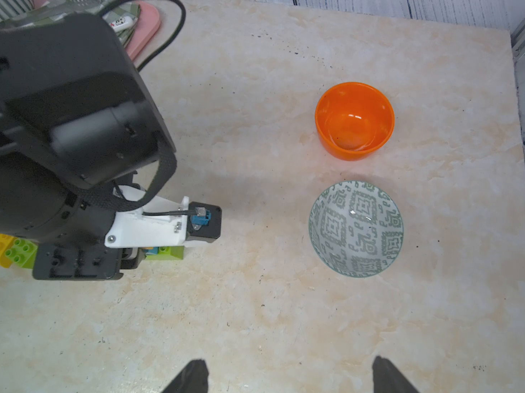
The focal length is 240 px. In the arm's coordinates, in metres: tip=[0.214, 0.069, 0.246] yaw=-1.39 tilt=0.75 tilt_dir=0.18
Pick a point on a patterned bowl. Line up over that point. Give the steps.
Patterned bowl: pixel (356, 221)
Where the gripper would land: (293, 322)
Gap right in the picture ≈ 0.086 m
Gap up in the picture ≈ 0.124 m
Picture right, in the arm's axes = (cos(yaw), sin(yaw)) = (cos(-1.39), sin(-1.39)) = (0.180, -0.984)
Picture up, in the arm's axes = (-sin(yaw), cos(yaw)) = (0.984, 0.180)
Move = gap right × picture right + gap up × picture up = 0.086 × (0.180, -0.984) + 0.124 × (0.984, 0.180) = (0.137, -0.062) m
Goal = tip + move = (0.214, 0.069) + (0.137, -0.062) = (0.351, 0.007) m
Distance to move = √(0.137² + (-0.062)²) = 0.150 m
Lined up already (within 0.02 m)? 0.150 ≥ 0.02, so no
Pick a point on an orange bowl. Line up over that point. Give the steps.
Orange bowl: pixel (353, 112)
Where the gripper would land: (293, 322)
Gap right in the picture ≈ 0.091 m
Gap up in the picture ≈ 0.279 m
Picture right, in the arm's axes = (cos(yaw), sin(yaw)) = (cos(-1.39), sin(-1.39)) = (0.180, -0.984)
Picture up, in the arm's axes = (-sin(yaw), cos(yaw)) = (0.984, 0.180)
Move = gap right × picture right + gap up × picture up = 0.091 × (0.180, -0.984) + 0.279 × (0.984, 0.180) = (0.291, -0.039) m
Goal = tip + move = (0.214, 0.069) + (0.291, -0.039) = (0.505, 0.030) m
Distance to move = √(0.291² + (-0.039)²) = 0.294 m
Lined up already (within 0.02 m)? 0.294 ≥ 0.02, so no
